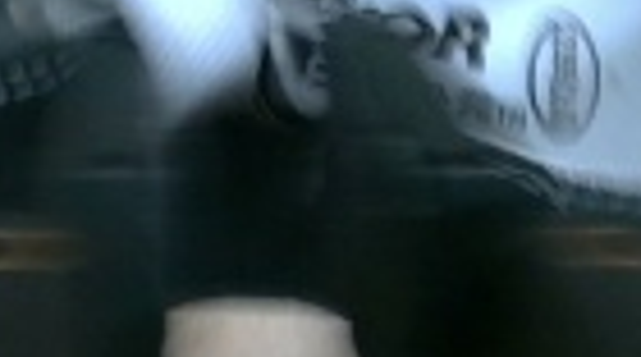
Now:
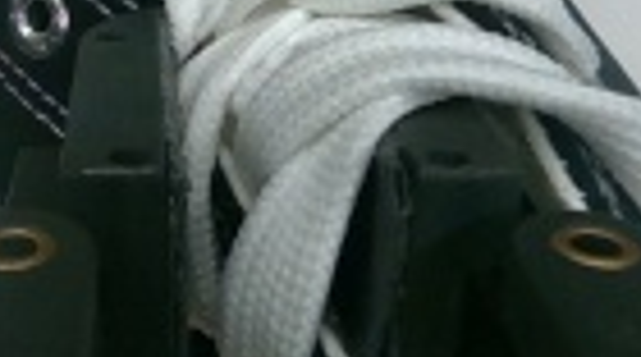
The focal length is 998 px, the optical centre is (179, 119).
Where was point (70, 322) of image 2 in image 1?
on the gripper
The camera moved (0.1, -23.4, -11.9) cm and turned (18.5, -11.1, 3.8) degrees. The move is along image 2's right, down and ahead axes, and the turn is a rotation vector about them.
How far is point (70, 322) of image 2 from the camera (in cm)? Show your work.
Same point in image 1: it moves with the camera, so can't triangulate
Depth ≈ 6.9 cm
